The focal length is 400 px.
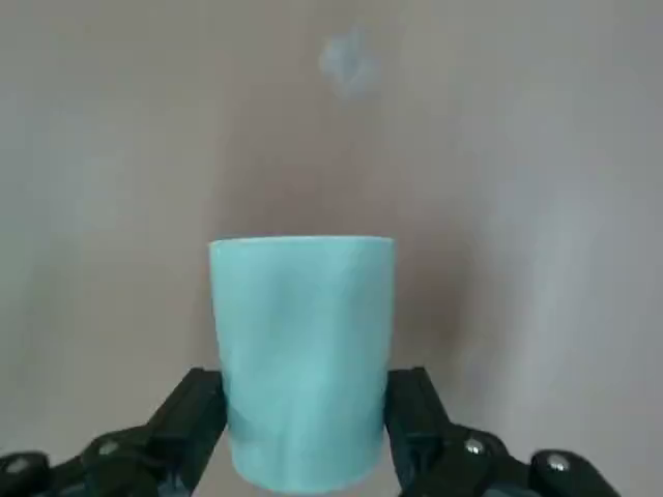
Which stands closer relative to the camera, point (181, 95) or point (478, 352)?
point (478, 352)

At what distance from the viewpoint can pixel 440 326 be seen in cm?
26.4

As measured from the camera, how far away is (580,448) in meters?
0.241

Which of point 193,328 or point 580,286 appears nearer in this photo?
point 580,286

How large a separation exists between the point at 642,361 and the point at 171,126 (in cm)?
36.6

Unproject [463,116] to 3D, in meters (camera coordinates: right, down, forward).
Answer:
(0.084, -0.089, 0.260)

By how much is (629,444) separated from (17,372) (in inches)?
19.34

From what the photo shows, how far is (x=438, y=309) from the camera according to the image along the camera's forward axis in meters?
0.264

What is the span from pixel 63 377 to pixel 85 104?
245 millimetres

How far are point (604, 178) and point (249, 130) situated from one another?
24.1cm

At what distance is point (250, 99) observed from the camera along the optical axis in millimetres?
304

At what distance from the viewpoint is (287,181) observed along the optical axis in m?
0.295

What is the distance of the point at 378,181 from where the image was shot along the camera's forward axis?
0.276 m

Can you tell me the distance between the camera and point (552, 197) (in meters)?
0.245

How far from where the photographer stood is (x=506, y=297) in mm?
253

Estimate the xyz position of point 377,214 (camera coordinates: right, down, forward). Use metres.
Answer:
(0.029, -0.026, 0.276)

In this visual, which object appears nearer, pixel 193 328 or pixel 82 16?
pixel 193 328

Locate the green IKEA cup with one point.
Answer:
(301, 352)
